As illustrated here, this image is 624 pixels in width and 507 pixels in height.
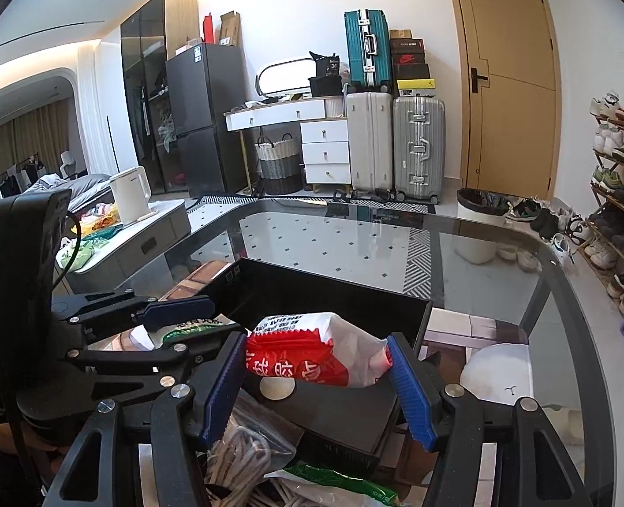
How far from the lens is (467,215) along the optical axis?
0.987m

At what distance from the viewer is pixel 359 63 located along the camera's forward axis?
4.766ft

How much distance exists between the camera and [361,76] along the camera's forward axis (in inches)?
59.16

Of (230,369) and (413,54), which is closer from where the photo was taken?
(230,369)

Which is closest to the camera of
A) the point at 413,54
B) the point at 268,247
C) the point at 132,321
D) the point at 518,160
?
the point at 132,321

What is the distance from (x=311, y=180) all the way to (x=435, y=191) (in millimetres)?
908

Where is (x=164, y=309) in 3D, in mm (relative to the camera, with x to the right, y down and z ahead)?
(-103, 37, 166)

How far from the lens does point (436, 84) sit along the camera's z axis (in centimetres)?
166.0

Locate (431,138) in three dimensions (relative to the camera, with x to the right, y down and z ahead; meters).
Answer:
(0.751, -0.746, 1.495)

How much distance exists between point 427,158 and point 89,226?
1.938 meters

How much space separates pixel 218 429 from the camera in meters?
0.066

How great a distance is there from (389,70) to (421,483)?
194.7 cm

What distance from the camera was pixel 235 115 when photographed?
6.244 ft

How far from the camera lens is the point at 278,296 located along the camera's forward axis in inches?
9.37

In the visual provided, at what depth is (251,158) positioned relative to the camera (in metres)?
2.310

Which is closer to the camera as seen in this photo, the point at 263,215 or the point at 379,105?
the point at 263,215

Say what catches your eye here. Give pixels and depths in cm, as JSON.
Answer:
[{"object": "red-and-white packet", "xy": [317, 350], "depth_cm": 9.4}]

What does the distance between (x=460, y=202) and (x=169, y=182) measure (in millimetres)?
2753
